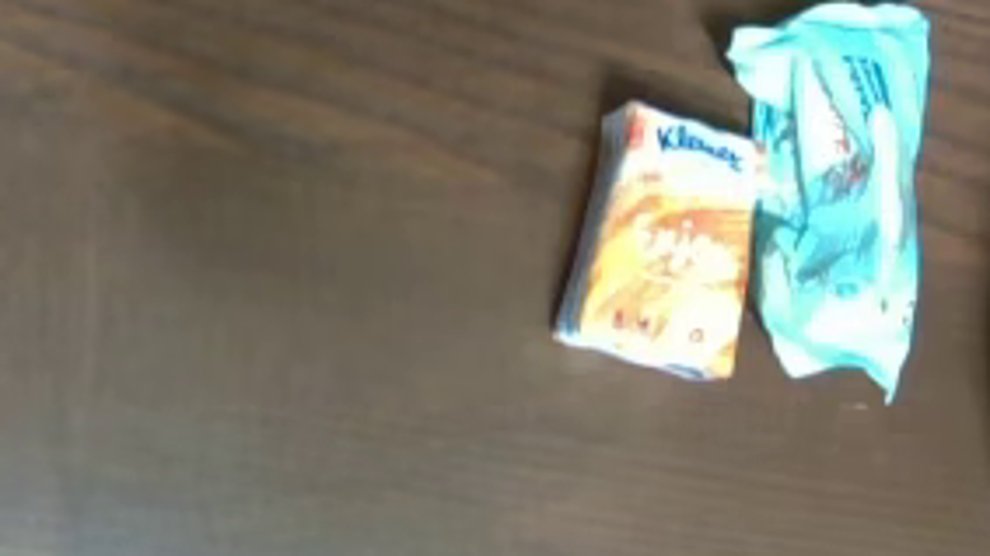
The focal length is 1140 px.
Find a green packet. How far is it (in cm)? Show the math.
Position in the image: (830, 68)
Edge pixels: (829, 5), (829, 368)
Size in pixels = 368 - 5 = 363 px
True size ≈ 11.0 cm
Depth = focal length × true size / size in pixels = 1140 × 11.0 / 363 = 34.5 cm
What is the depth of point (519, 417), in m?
0.358
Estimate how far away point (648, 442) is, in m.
0.363
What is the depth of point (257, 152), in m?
0.351
